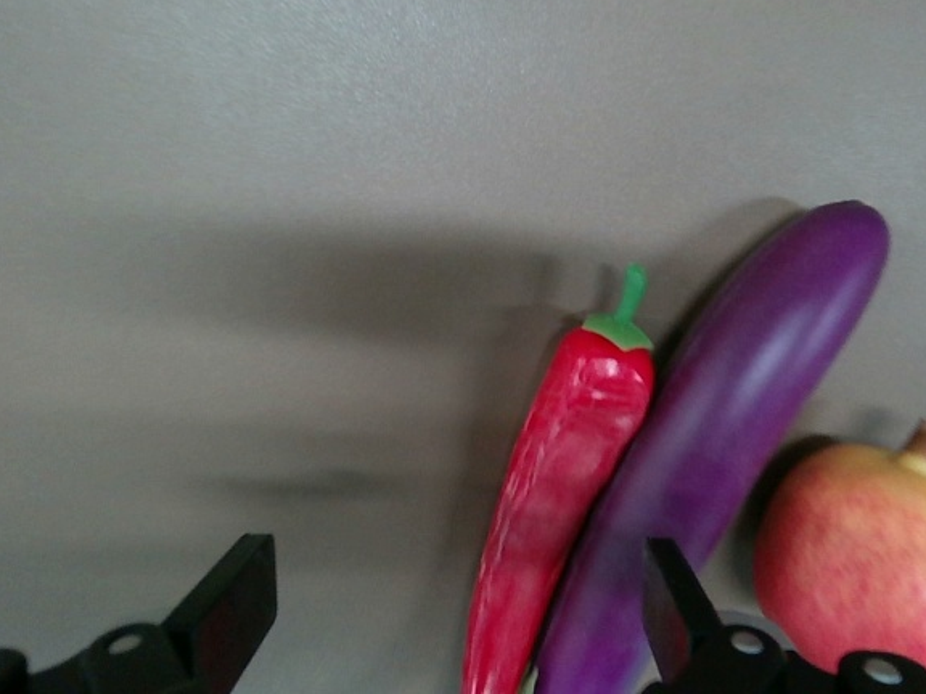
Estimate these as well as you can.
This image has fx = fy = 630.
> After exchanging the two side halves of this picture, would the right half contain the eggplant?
no
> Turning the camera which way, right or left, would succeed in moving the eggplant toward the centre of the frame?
right
